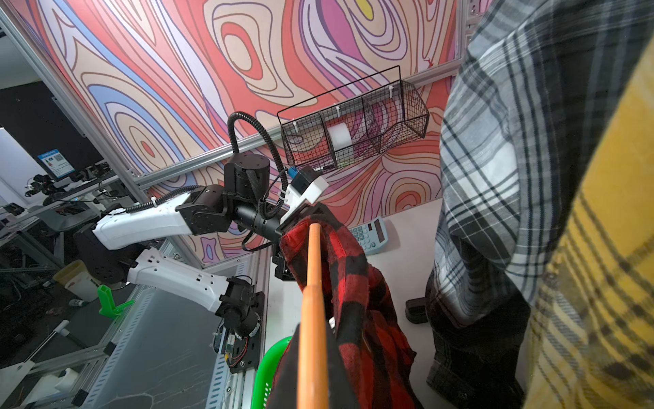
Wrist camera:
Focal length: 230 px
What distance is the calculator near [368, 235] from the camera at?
Estimated at 72.7 centimetres.
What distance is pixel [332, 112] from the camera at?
Estimated at 65.5 centimetres.
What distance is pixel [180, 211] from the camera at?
Estimated at 39.8 centimetres.
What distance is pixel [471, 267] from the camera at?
Estimated at 18.3 centimetres.
